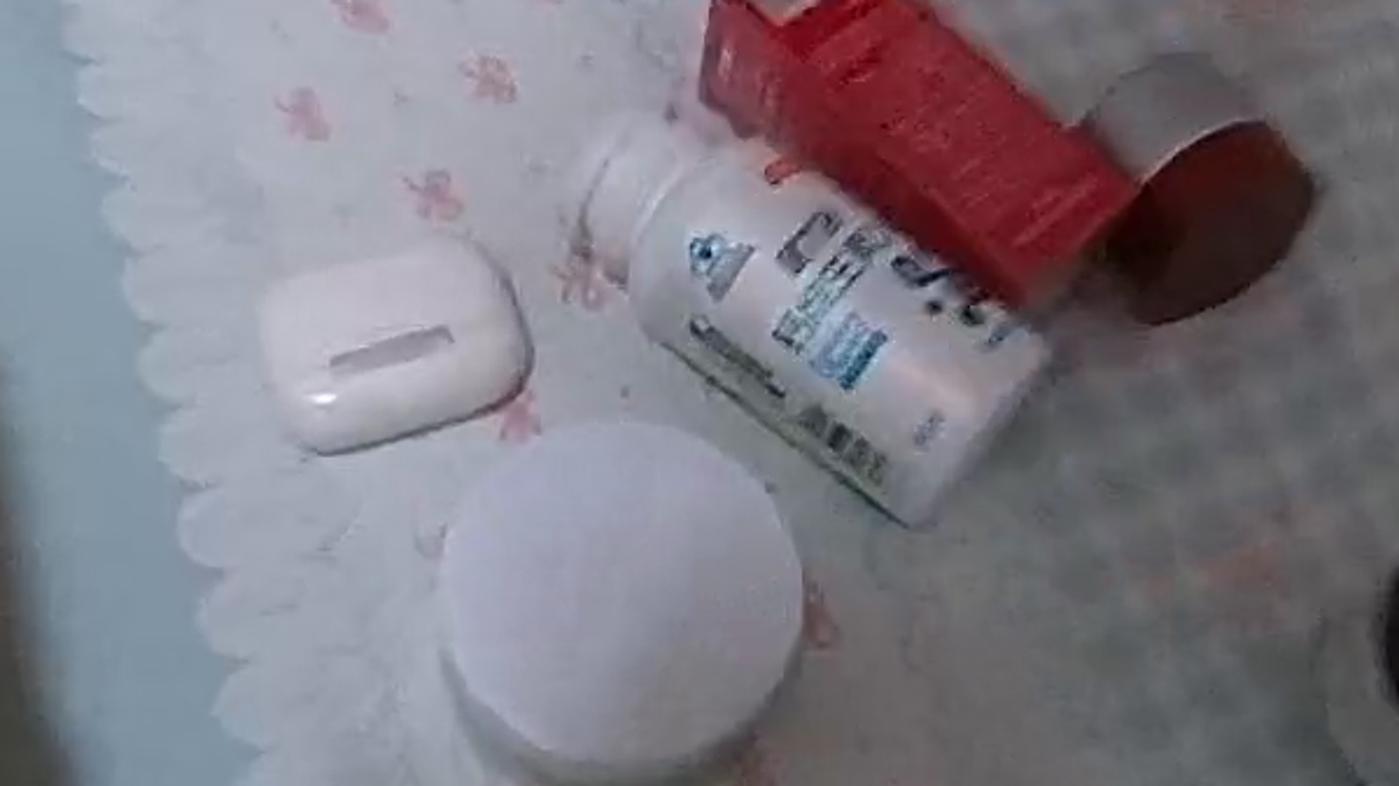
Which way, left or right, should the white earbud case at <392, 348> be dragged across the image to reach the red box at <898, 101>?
right
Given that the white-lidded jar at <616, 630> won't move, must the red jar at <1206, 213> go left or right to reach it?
left
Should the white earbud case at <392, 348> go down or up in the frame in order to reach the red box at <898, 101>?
up
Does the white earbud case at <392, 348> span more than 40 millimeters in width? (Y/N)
Y
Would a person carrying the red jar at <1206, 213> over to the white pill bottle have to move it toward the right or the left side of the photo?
left
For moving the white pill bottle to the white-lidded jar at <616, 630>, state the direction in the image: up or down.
down
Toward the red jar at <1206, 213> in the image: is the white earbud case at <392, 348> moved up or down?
up
